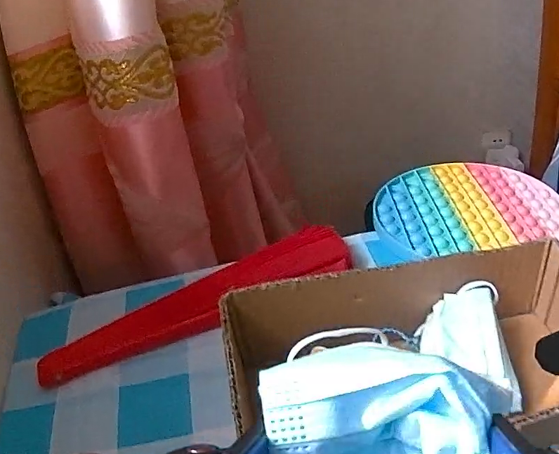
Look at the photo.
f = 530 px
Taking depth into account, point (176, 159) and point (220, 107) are 4.6 inches apart.
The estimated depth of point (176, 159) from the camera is 19.9 inches.
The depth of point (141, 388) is 14.4 inches.
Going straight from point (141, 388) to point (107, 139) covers 9.7 inches.
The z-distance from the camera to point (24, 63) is 19.1 inches.
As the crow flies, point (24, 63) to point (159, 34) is 6.6 inches.
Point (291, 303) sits 13.1 inches from the camera.
